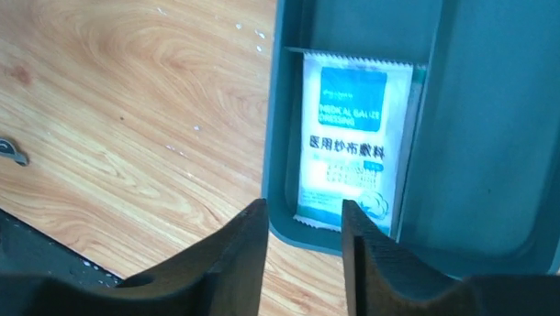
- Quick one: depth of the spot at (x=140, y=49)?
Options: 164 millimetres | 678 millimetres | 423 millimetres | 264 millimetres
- 264 millimetres
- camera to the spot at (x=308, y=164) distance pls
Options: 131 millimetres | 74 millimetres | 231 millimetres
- 231 millimetres
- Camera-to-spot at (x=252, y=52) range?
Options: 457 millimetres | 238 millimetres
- 238 millimetres
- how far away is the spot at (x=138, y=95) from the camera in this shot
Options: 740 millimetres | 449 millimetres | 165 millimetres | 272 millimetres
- 272 millimetres
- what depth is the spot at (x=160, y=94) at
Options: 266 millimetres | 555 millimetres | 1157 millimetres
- 266 millimetres
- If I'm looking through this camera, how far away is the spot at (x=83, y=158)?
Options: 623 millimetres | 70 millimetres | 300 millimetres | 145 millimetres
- 300 millimetres
